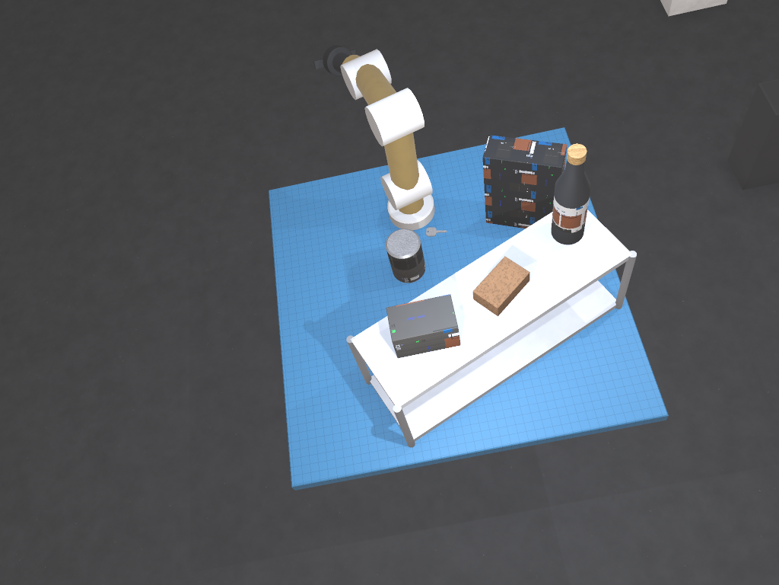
* **the bottle near (571, 198) → the box near (520, 179) length:** 25 cm
* **the bottle near (571, 198) camera range:** 122 cm
* **the box near (520, 179) depth estimate:** 146 cm
* **nearest pick (point (539, 218), point (20, 562)):** Point (539, 218)
* **relative depth point (225, 517) wrt point (596, 346):** 63 cm
* **est. distance point (225, 517) to point (596, 346):** 121 cm
* **point (521, 233) vs point (608, 101) farther:** Point (608, 101)
